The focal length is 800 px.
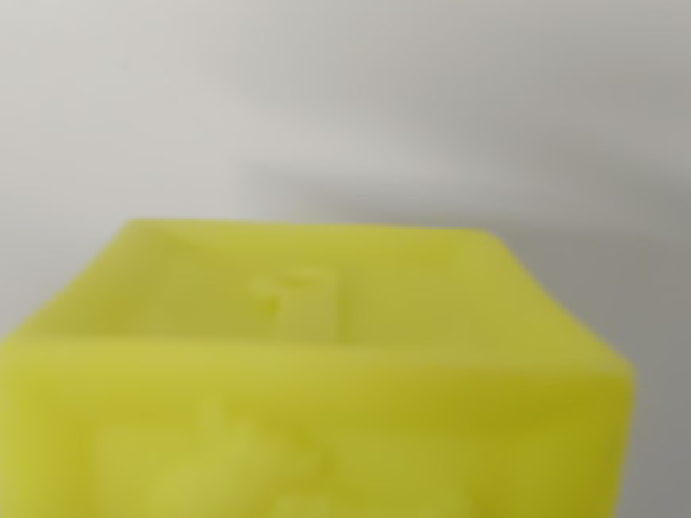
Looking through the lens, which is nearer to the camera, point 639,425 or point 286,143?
point 286,143

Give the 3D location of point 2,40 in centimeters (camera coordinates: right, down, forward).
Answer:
(-7.0, -4.4, 16.2)

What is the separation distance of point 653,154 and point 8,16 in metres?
0.136

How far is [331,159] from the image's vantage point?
172 millimetres

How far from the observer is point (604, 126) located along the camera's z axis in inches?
6.82

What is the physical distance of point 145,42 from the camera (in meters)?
0.164

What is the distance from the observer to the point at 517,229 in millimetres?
178

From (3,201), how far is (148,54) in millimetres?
45

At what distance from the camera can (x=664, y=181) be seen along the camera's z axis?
6.96 inches

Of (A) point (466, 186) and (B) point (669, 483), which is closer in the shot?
(A) point (466, 186)

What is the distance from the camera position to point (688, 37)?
169 mm

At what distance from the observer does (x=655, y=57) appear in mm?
170

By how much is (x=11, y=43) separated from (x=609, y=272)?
13.6 cm

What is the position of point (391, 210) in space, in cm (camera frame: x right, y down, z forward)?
(1.0, -1.0, 17.5)

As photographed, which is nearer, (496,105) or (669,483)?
(496,105)

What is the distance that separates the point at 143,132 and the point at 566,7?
3.55 inches

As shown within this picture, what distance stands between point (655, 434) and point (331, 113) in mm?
106

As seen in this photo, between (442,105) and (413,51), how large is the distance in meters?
0.013

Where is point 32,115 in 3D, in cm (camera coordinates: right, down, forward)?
(-6.5, -3.0, 16.6)

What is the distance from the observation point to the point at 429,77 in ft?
0.553

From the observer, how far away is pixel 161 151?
0.557 feet
